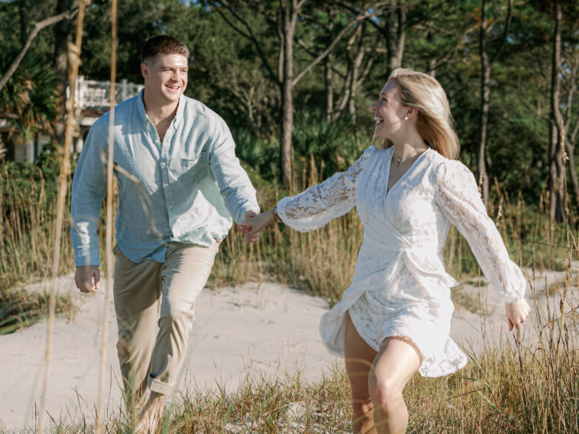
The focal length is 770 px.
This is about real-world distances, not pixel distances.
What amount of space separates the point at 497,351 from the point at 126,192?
246 cm

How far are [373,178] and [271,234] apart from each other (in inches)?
273

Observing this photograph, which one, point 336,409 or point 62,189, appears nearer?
point 62,189

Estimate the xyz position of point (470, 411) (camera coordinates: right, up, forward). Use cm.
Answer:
(88, -94, 369)

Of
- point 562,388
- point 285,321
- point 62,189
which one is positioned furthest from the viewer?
point 285,321

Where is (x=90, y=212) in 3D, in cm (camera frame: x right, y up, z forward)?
(-100, 2, 386)

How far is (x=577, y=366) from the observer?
338 cm

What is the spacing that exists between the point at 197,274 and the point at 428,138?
1317 mm

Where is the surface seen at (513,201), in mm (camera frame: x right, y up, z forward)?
(6729, 464, 22930)

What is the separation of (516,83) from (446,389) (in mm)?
26577

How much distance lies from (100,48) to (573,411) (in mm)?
31770

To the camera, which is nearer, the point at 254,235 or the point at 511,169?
the point at 254,235

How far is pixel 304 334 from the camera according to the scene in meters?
6.82

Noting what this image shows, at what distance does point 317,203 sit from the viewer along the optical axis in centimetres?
335

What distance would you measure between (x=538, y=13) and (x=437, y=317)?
21642 millimetres

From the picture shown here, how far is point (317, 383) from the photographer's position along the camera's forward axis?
13.7 feet

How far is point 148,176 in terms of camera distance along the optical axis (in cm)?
381

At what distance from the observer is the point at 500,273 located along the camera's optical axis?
275 centimetres

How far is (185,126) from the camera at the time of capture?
3889 millimetres

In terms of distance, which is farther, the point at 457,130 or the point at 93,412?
the point at 457,130

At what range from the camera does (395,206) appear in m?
2.92

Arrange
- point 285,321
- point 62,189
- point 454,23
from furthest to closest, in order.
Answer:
point 454,23
point 285,321
point 62,189

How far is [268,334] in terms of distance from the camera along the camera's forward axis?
22.1ft
